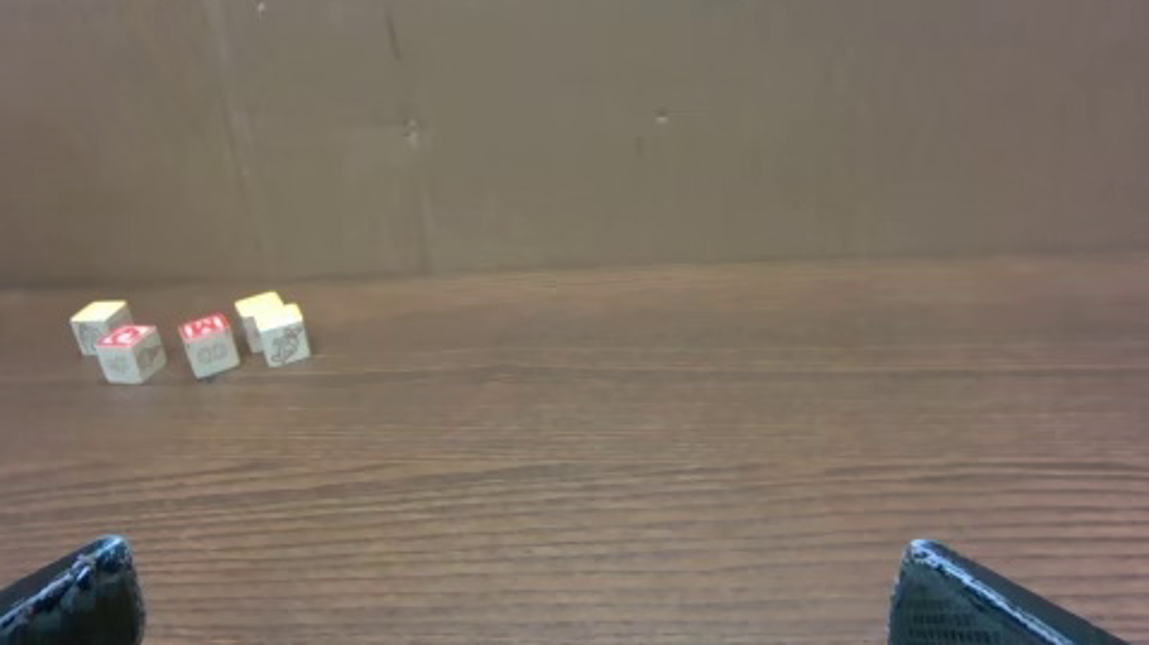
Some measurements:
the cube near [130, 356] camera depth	52.7 centimetres.
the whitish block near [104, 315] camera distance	56.3 centimetres.
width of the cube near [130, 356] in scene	4.3 centimetres.
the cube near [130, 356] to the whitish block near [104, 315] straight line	5.9 centimetres.
